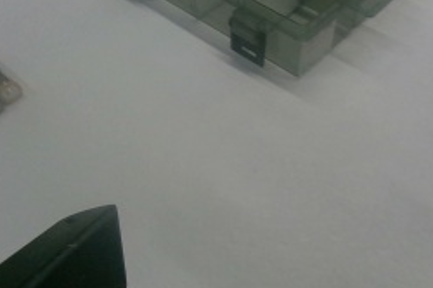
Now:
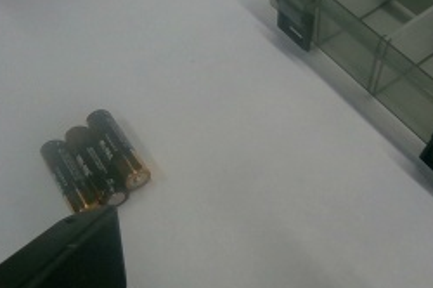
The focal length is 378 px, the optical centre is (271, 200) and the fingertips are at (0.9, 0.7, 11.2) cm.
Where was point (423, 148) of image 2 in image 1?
[230, 41]
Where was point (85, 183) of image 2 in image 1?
out of view
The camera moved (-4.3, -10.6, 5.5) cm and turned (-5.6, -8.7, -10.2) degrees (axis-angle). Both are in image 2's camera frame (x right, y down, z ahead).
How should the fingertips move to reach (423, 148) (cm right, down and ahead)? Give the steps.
Same point in image 1: (230, 41)
Lens distortion: small
Corrected for the turn = (230, 41) rotated by (5.6, 8.7, 10.2) degrees = (320, -4)
Parallax in y = -4 - 148 = -152 px
Pixels from centre = -4 - 200 = -204 px
Depth = (focal length * move down - pixels from centre * move ahead) / parallax = (378 * (-10.6) - (-204) * 5.5) / (-152) = (-4006.8 - (-1122)) / (-152) = -2884.8 / (-152) = 19.0 cm
Right of the camera = (x - centre x) * depth / focal length = (423 - 271) * 19.0 / 378 = 7.6 cm
Down from the camera = (y - centre y) * depth / focal length = (148 - 200) * 19.0 / 378 = -2.6 cm
Offset = (right, down, depth) - fingertips = (7.6, -2.6, 19.0) - (0.9, 0.7, 11.2) = (6.7, -3.3, 7.8) cm
Between the fingers? no
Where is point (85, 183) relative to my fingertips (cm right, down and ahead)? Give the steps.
Same point in image 1: out of view, so can't triangulate
Estimated depth: about 18.7 cm
Right of the camera = (x - centre x) * depth / focal length = (85 - 271) * 18.7 / 378 = -9.2 cm
Down from the camera = (y - centre y) * depth / focal length = (183 - 200) * 18.7 / 378 = -0.8 cm
Offset = (right, down, depth) - fingertips = (-9.2, -0.8, 18.7) - (0.9, 0.7, 11.2) = (-10.1, -1.5, 7.5) cm
Between the fingers? no
